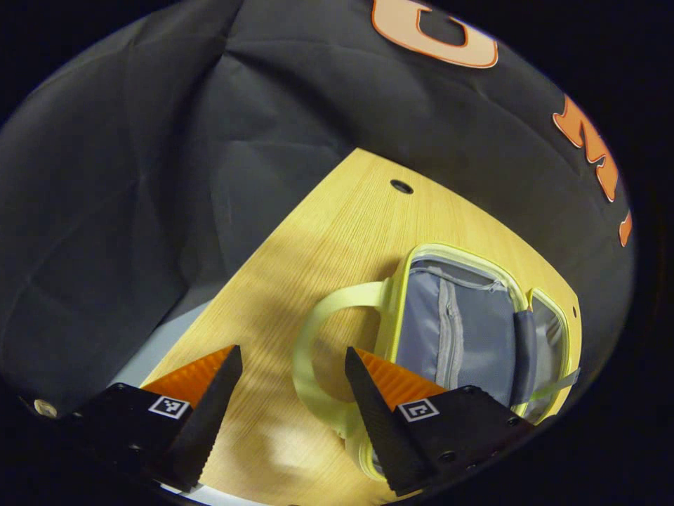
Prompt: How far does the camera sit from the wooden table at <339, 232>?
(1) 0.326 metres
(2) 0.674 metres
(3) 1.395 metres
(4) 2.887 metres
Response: 1

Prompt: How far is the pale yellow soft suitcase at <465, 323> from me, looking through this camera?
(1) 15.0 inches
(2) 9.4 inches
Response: 2

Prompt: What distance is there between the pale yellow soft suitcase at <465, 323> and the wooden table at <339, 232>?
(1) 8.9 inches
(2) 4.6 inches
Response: 1

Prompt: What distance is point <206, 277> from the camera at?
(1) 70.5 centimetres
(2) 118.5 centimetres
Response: 1

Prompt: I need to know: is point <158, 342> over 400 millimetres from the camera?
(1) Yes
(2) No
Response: 1

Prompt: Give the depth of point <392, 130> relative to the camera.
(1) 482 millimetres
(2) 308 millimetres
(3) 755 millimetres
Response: 1

